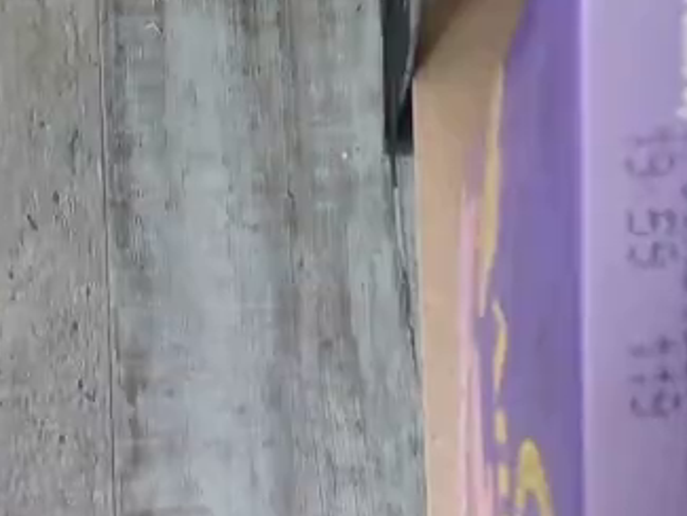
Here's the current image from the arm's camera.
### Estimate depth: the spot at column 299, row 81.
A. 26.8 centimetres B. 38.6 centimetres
B

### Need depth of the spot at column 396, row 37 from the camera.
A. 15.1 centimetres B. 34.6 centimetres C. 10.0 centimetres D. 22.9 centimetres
B

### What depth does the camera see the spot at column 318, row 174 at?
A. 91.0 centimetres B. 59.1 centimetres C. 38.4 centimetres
C

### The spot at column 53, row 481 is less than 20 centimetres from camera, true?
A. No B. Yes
A

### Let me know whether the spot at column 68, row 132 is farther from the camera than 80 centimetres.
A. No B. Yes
A

